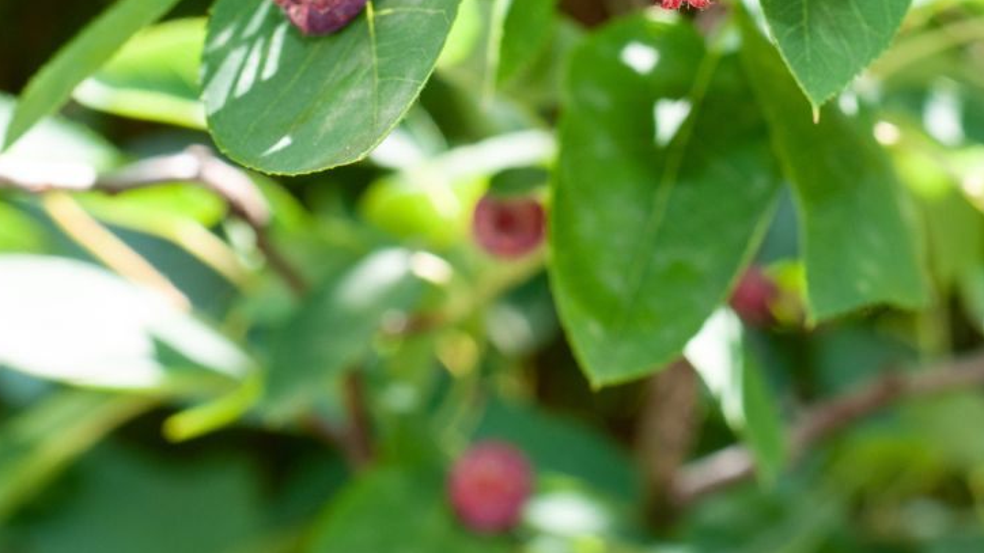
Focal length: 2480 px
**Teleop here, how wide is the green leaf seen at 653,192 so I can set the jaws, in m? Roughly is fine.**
approx. 0.02 m

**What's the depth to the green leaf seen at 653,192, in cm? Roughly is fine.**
approx. 24 cm

